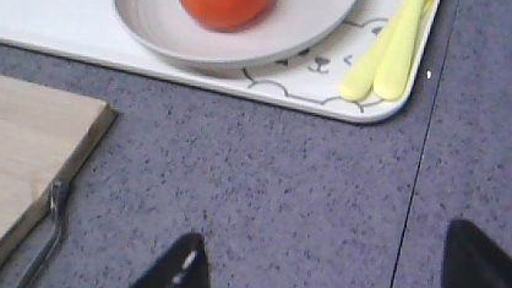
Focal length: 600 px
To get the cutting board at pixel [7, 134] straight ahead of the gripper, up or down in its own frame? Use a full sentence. For pointing at the cutting board at pixel [7, 134], the required vertical shift in gripper coordinates is down.
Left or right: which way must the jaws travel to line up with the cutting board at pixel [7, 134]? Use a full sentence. Horizontally, the cutting board at pixel [7, 134] is offset from the gripper to the left.
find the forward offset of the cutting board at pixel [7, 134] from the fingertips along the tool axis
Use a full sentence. The forward offset of the cutting board at pixel [7, 134] from the gripper's fingertips along the tool axis is 0.265 metres.
